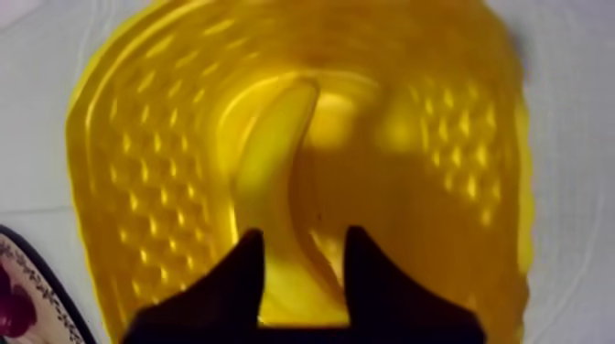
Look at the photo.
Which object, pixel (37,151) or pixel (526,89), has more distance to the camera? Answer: pixel (37,151)
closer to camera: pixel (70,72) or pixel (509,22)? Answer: pixel (509,22)
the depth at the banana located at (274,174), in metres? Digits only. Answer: 0.205
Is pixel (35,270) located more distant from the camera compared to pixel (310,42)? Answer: Yes
